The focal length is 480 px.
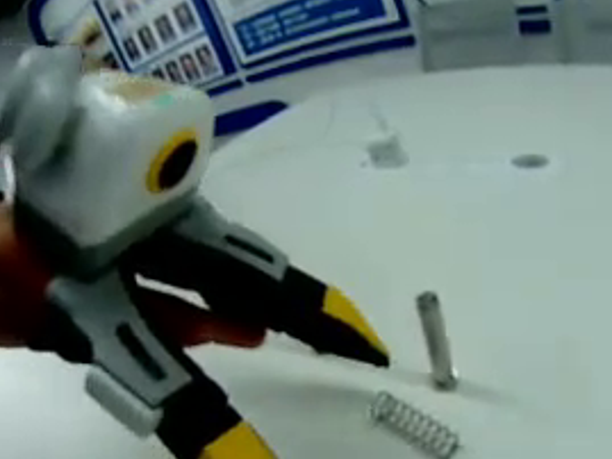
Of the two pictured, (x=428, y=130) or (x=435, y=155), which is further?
(x=428, y=130)

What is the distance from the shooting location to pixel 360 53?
241.5 cm

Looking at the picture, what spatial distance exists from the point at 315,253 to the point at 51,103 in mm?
317

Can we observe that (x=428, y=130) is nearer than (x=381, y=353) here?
No

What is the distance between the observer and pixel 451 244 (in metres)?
0.370

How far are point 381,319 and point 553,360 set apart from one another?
12.1cm

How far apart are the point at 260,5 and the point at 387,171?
7.860ft

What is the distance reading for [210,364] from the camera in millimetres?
335

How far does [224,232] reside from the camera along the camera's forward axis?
22.7cm

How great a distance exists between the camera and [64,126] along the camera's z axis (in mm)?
146

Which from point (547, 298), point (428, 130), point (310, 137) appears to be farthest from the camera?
point (310, 137)

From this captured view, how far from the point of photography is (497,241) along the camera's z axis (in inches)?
13.88

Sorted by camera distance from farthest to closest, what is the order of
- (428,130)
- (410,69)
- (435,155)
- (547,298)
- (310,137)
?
(410,69) > (310,137) > (428,130) > (435,155) > (547,298)

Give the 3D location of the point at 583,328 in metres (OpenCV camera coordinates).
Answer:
(0.163, 0.049, 0.243)

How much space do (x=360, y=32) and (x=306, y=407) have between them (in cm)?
239.6

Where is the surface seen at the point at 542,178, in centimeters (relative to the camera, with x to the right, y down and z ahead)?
(22.7, -6.1, 42.7)

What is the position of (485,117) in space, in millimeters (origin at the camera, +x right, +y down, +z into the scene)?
(253, -174, 648)

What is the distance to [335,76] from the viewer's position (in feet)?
8.497

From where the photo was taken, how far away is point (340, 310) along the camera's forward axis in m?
0.230

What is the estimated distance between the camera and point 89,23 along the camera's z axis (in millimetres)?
3432

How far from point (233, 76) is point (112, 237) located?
3044 millimetres

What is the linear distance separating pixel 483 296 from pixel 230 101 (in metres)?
3.048

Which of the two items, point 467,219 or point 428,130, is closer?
point 467,219
